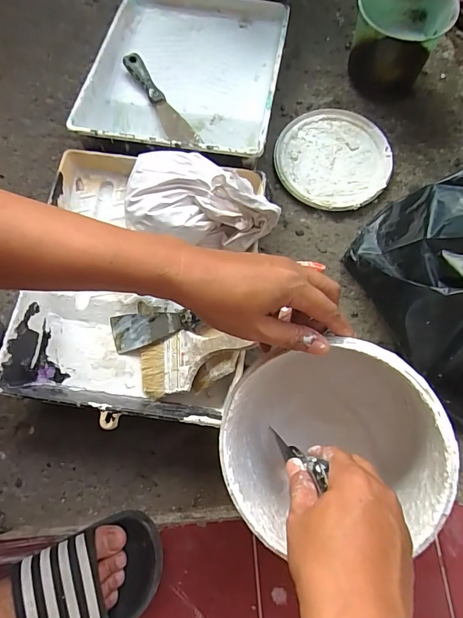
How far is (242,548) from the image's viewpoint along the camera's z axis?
0.457 m

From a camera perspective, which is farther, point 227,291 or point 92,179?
point 92,179

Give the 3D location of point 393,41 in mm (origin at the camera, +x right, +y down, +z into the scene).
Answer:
(231, -382, 556)

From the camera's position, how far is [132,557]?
44.0cm

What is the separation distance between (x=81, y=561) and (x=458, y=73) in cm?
89.1

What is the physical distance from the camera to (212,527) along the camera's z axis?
1.523ft

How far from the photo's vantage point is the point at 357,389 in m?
0.507

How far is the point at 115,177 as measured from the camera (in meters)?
0.594

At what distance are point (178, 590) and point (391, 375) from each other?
34.0cm

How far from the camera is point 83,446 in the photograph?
53.4 centimetres

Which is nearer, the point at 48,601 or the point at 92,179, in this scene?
the point at 48,601

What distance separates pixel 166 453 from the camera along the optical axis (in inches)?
20.74

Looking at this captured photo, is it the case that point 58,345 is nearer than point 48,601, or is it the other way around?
point 48,601

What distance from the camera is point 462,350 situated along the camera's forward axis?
46.3cm

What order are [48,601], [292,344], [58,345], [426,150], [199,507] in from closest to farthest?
[292,344] → [48,601] → [199,507] → [58,345] → [426,150]

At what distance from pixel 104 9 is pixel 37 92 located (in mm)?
225

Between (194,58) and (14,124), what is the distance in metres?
0.334

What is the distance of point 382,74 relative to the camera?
62.3 centimetres

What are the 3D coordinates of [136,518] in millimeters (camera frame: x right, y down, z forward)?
(-104, 227, 448)

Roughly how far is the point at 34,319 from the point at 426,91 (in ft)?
2.362

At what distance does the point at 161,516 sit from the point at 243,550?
0.365 ft

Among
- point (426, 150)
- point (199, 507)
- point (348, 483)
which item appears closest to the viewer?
point (348, 483)

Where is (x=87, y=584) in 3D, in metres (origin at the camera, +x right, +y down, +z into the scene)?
(-0.144, 0.275, 0.415)
